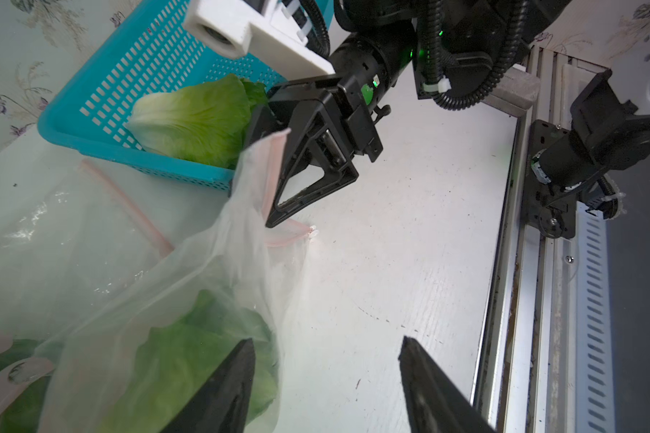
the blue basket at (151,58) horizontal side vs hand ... Left.
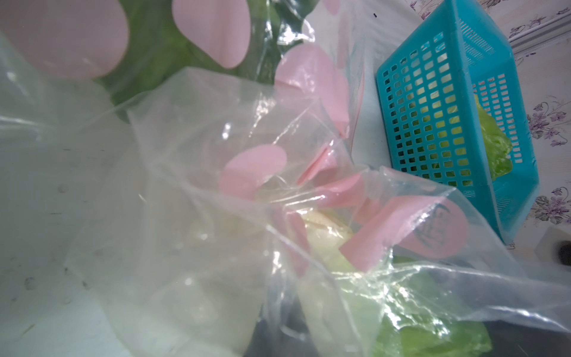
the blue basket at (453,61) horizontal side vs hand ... Right.
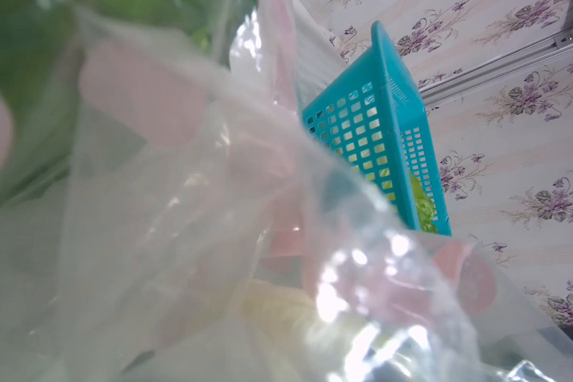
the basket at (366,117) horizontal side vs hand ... Right.
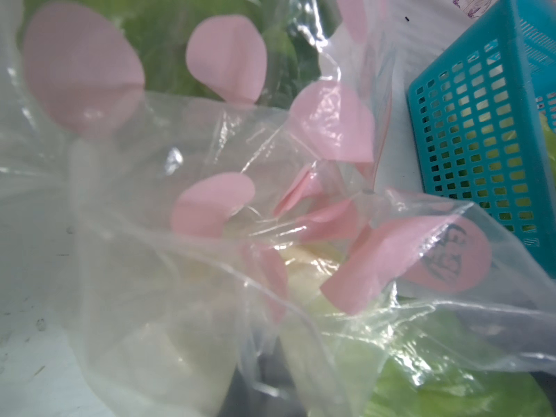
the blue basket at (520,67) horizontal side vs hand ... Right.
